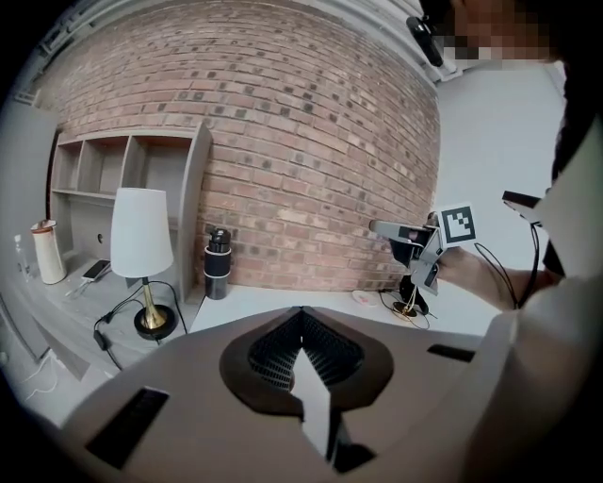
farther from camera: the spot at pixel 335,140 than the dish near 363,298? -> No.
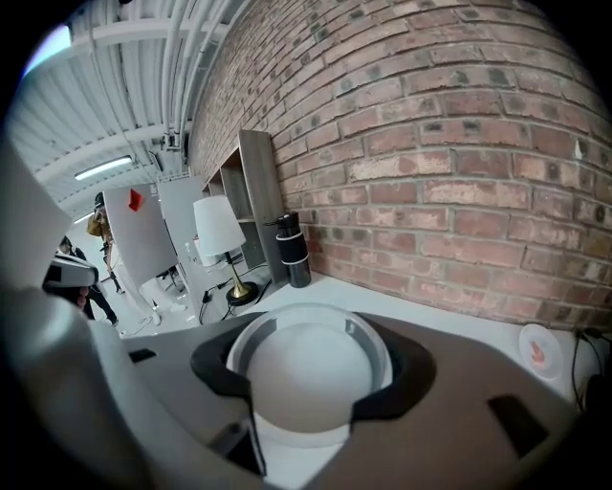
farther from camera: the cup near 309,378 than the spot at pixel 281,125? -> No.
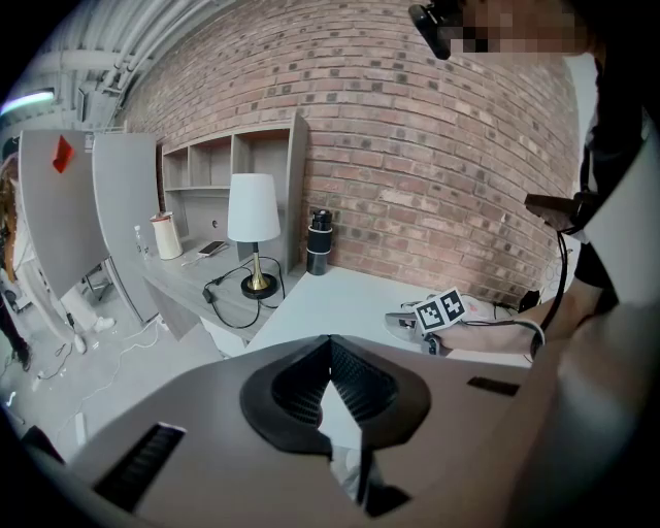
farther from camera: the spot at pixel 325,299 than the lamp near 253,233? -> Yes.
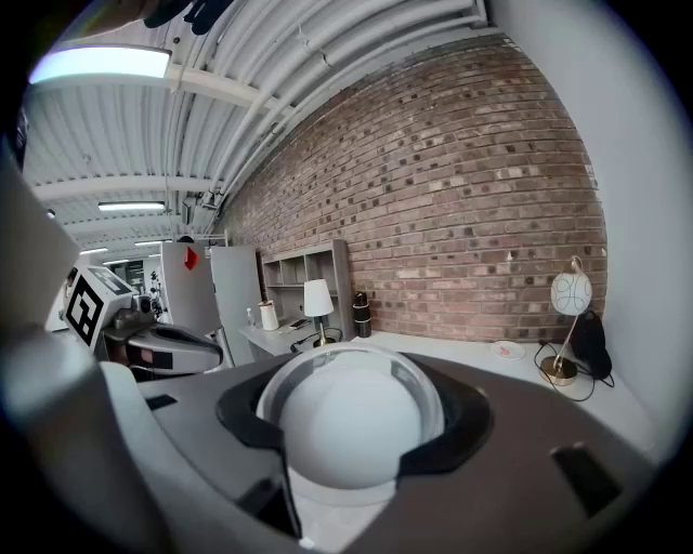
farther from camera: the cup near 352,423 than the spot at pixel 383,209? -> No.
